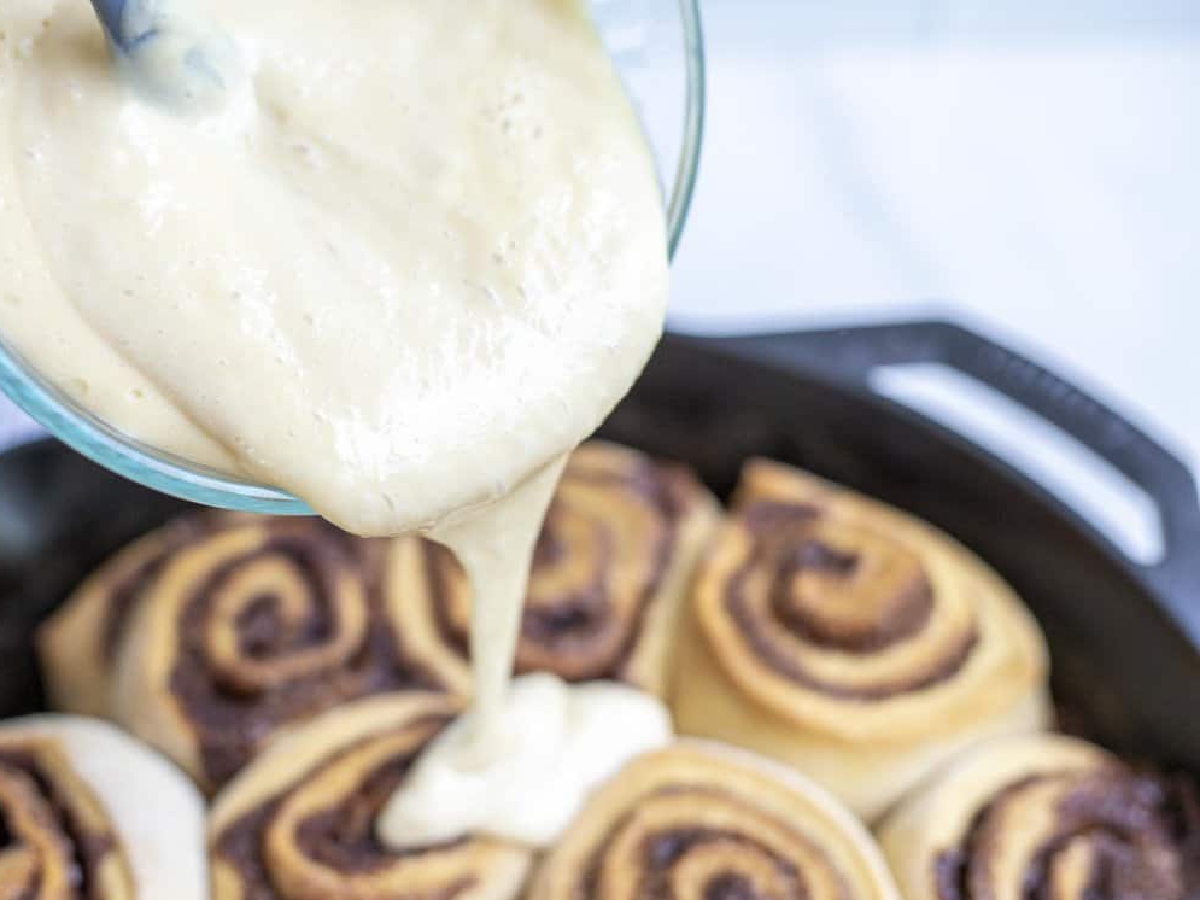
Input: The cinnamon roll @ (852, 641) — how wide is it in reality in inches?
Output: 2.8
